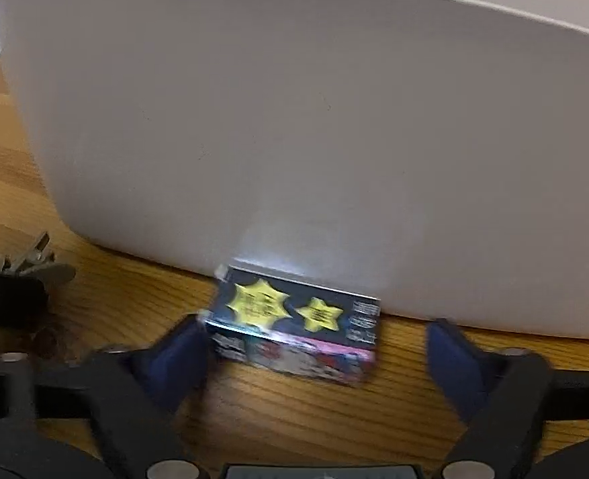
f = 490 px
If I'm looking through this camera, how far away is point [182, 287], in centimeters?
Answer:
18.4 centimeters
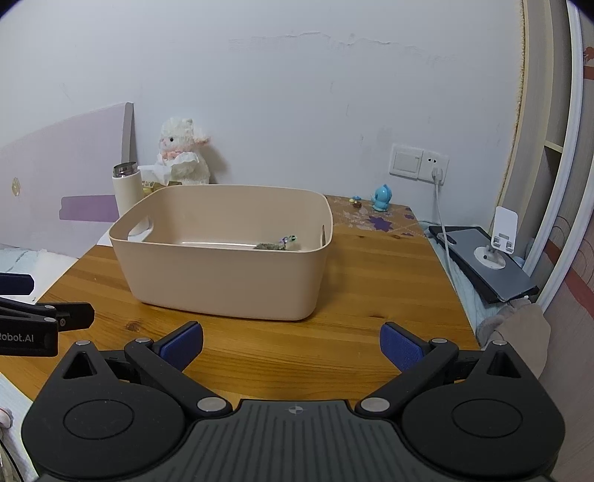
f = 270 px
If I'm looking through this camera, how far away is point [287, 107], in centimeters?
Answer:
66.3 centimeters
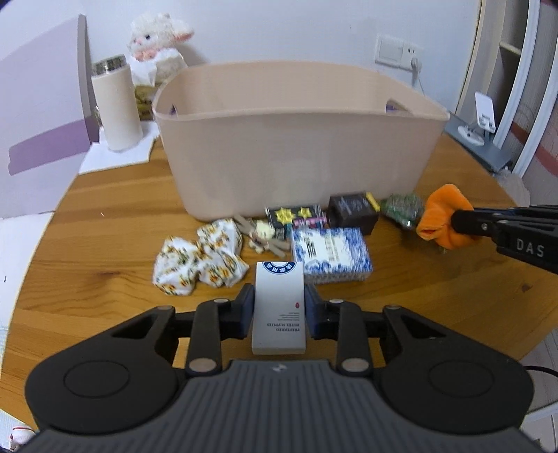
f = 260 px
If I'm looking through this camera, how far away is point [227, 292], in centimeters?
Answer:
20.5 centimeters
